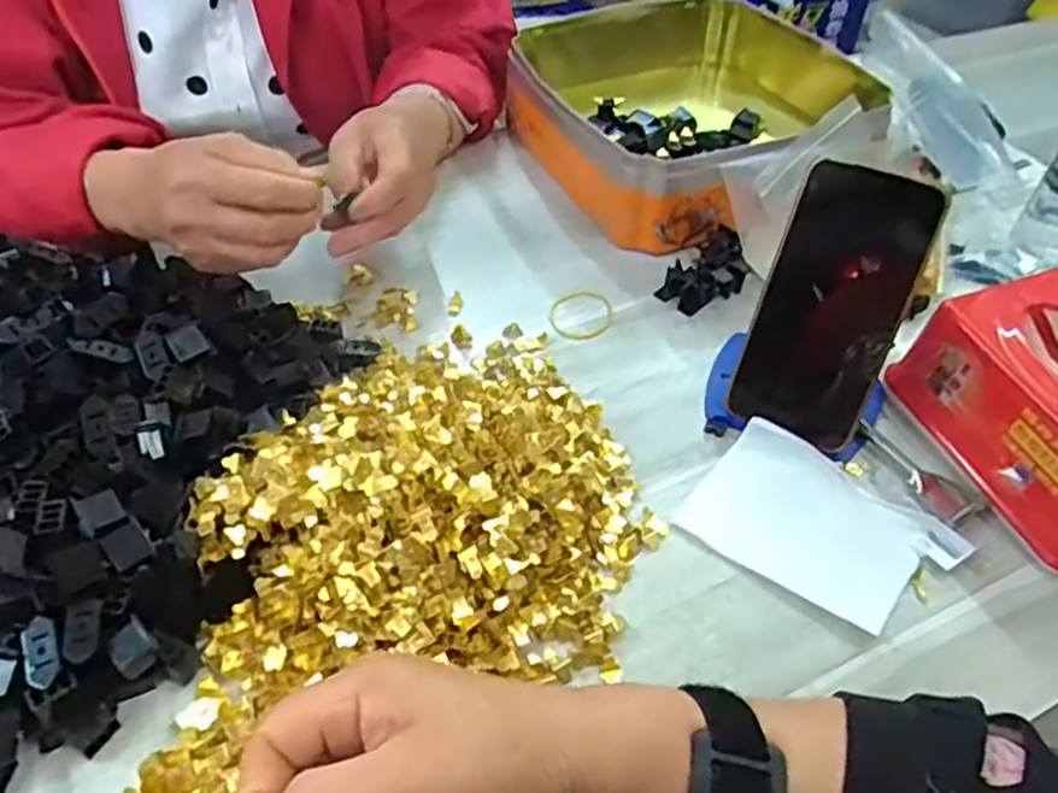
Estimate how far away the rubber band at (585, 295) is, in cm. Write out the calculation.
Opposite edges: (548, 316), (614, 316)
True span: about 4.7 cm
Apparent span = 614 - 548 = 66 px
Focal length: about 820 px
Distance = focal length * true span / apparent span = 820 * 4.7 / 66 = 58.4 cm
